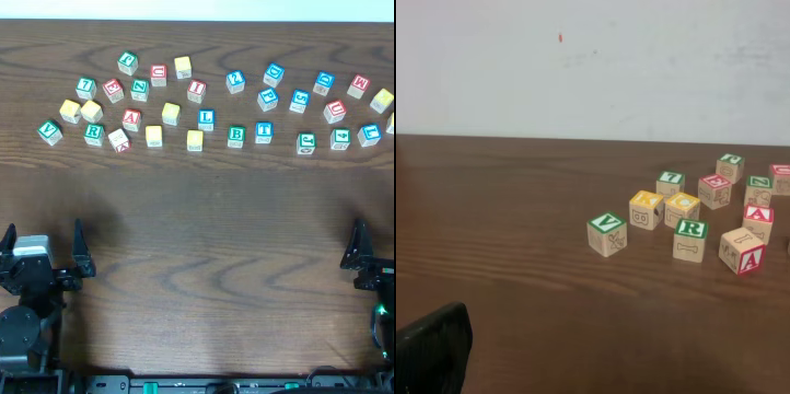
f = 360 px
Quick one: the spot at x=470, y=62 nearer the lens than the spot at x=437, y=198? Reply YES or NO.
NO
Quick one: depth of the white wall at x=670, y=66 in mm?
551 mm
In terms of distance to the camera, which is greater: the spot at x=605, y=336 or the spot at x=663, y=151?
the spot at x=663, y=151
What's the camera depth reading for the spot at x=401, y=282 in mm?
364 mm
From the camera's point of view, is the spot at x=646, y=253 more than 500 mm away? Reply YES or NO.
NO
